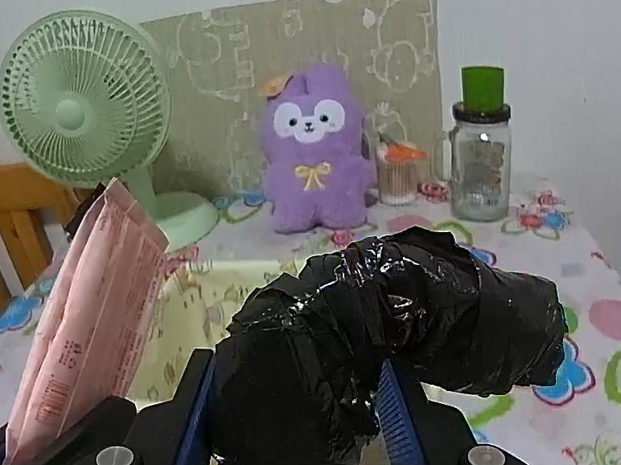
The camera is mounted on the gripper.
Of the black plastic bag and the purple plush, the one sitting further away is the purple plush.
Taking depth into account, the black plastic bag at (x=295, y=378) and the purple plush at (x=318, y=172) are 20.0 inches apart.
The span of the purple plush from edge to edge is 4.8 inches.
